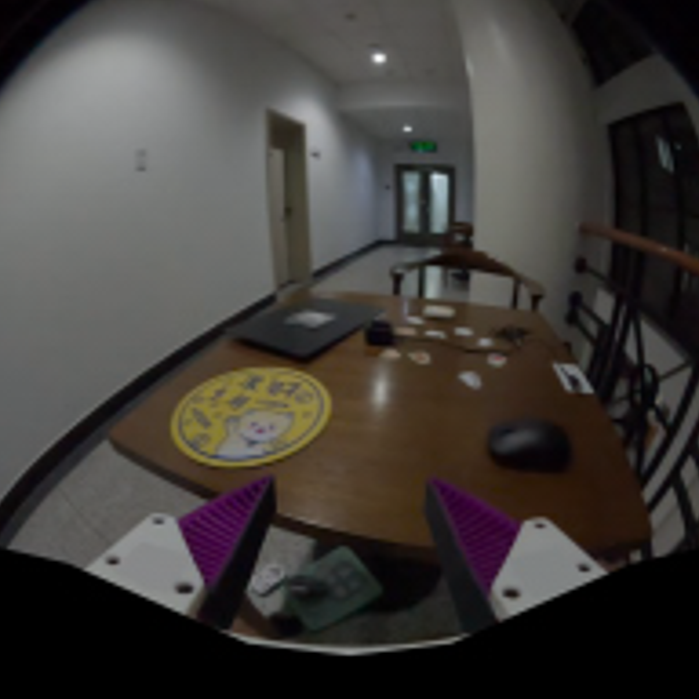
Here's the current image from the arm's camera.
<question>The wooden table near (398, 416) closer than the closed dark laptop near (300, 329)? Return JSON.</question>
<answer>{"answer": true}</answer>
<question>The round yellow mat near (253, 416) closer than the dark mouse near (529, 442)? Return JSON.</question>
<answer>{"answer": false}</answer>
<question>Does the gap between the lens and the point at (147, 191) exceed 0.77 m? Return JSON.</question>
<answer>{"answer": true}</answer>
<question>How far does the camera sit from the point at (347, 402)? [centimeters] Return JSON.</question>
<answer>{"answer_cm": 43.0}</answer>
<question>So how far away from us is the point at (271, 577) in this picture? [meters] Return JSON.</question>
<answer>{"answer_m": 0.817}</answer>
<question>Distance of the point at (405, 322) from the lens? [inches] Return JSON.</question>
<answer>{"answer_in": 27.7}</answer>
